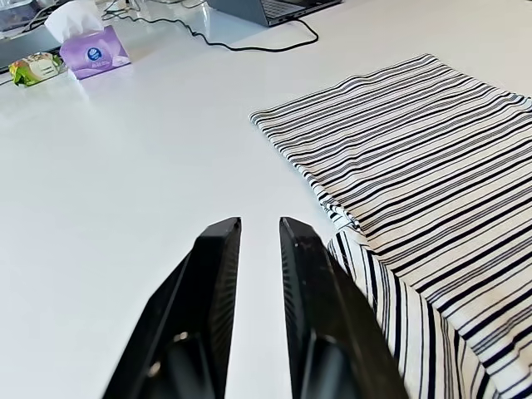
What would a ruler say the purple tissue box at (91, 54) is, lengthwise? 122 millimeters.
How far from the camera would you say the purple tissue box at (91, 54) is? About 535 millimeters from the camera.
